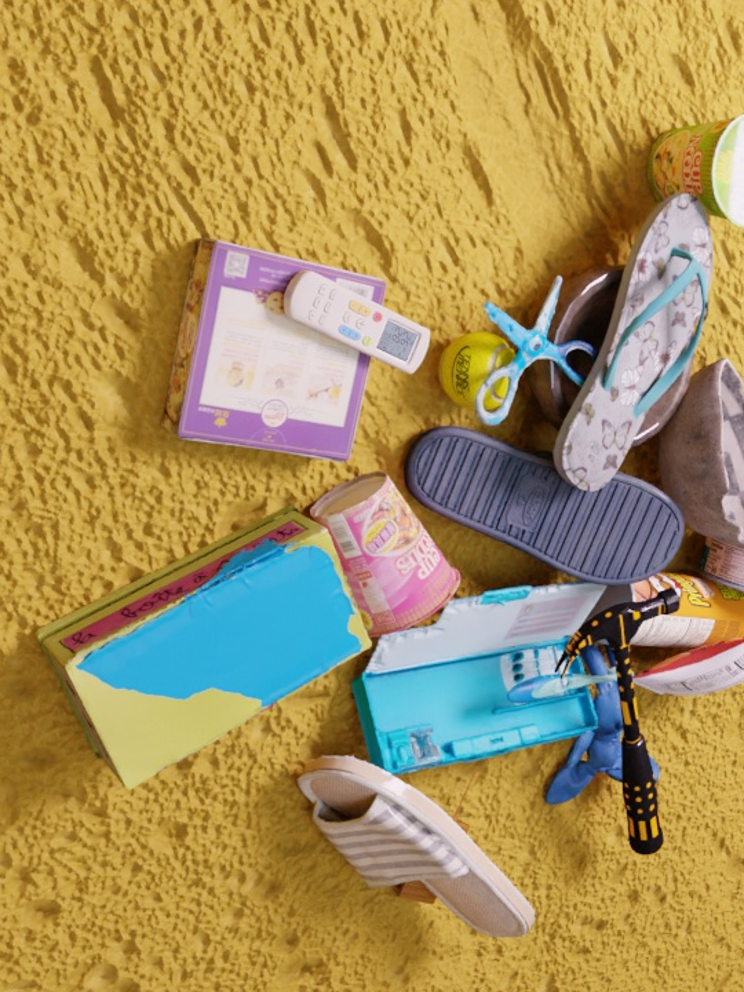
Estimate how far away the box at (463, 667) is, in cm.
112.9
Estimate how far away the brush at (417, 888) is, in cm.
118.4
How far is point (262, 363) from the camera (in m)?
0.943
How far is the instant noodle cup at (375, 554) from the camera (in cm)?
103.2
